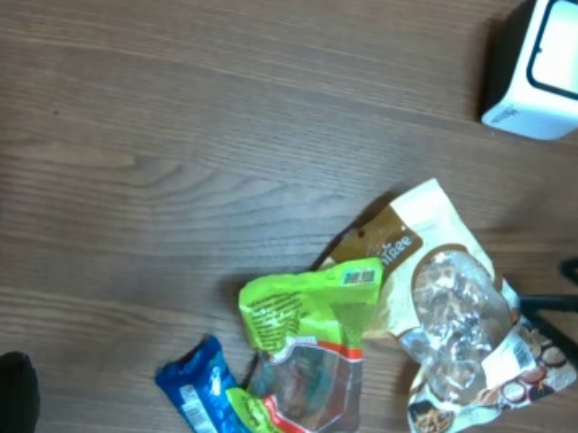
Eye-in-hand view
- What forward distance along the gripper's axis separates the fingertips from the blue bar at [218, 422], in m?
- 0.217 m
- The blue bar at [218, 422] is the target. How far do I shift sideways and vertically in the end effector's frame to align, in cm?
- left 6.8 cm / down 26.2 cm
